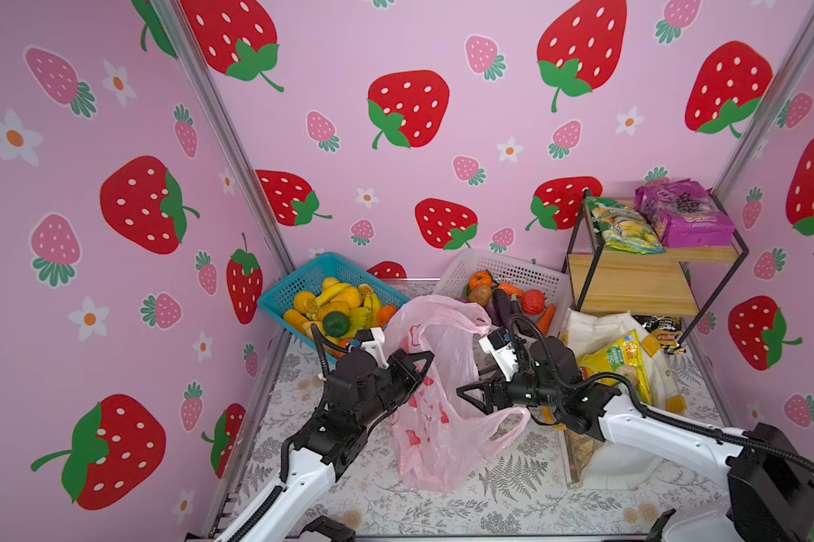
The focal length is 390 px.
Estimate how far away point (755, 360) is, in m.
0.922
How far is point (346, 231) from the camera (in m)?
1.139
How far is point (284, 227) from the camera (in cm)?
112.5
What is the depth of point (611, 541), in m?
0.774
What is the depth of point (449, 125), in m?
0.917
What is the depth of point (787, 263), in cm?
83.4
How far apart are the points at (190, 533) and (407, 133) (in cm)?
97.5
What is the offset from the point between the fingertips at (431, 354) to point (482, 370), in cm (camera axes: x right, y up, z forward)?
9.9, -3.3, 0.8
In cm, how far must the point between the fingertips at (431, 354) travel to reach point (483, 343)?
11.4
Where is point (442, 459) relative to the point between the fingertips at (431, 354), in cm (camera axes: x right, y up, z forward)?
2.0, -20.9, 1.7
